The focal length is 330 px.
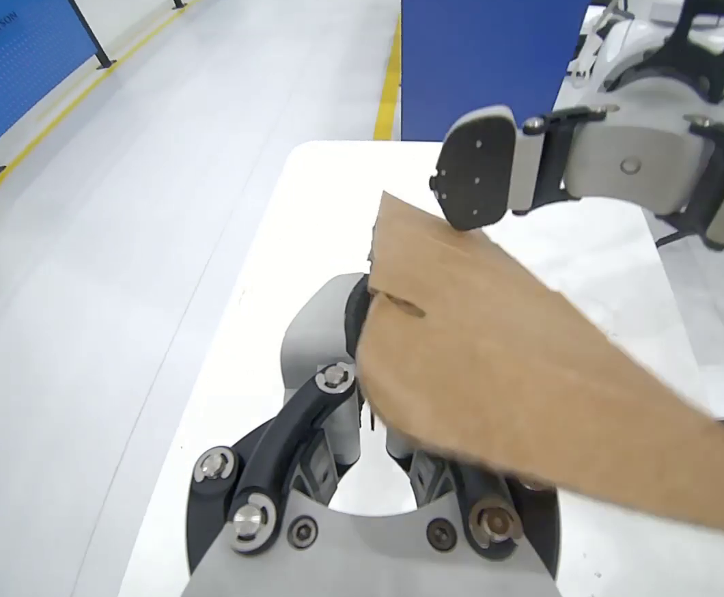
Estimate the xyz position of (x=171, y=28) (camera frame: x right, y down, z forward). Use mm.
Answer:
(-1762, -2490, 2913)

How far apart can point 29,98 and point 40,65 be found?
0.257 meters

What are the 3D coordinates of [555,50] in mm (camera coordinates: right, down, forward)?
(692, -891, 1114)

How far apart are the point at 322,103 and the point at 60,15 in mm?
2139

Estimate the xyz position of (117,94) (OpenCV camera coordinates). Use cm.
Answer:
(-177.9, -148.5, 231.5)

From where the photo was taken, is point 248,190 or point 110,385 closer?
point 110,385

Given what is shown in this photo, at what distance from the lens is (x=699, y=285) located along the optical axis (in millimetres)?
1126

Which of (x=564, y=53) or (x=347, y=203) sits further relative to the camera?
(x=564, y=53)

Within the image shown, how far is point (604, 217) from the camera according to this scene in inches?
18.77

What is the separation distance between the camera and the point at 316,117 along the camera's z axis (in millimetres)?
1931

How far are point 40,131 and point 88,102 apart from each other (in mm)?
386

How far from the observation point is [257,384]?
0.386 m

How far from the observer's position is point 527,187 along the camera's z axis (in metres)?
0.165

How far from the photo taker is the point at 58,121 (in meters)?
2.190

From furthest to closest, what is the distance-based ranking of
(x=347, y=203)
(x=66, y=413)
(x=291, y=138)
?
(x=291, y=138)
(x=66, y=413)
(x=347, y=203)

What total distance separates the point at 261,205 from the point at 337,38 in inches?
72.03

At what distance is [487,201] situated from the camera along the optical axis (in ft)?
0.563

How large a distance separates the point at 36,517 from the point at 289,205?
4.262 ft

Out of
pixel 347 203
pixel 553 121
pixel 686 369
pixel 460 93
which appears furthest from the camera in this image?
pixel 460 93

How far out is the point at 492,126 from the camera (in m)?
0.148

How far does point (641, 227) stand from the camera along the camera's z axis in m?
0.460

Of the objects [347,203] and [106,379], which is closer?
[347,203]

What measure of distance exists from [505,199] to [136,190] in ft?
6.778
